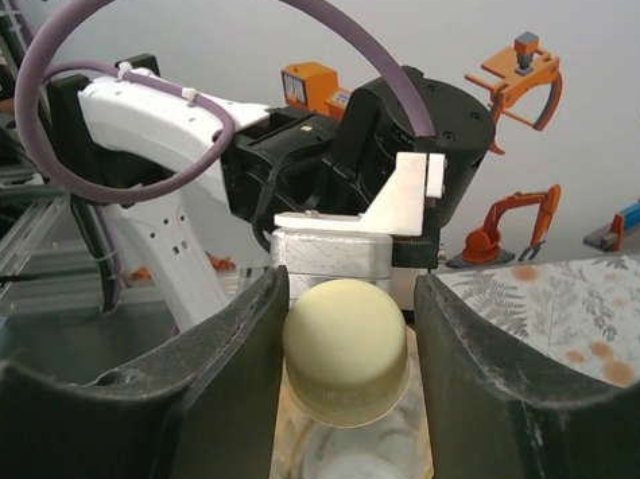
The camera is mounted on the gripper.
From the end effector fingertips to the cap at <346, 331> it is three centimetres.
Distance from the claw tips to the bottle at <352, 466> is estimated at five centimetres.
